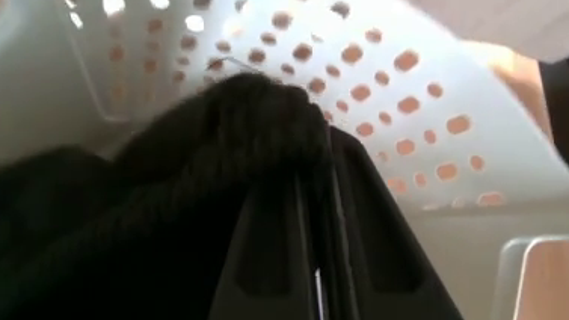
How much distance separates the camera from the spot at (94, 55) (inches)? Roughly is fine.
15
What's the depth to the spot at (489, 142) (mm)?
393
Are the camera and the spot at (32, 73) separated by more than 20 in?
Nope.
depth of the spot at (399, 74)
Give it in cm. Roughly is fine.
41
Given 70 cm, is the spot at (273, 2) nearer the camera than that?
Yep.
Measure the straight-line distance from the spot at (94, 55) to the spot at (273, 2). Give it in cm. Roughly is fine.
15
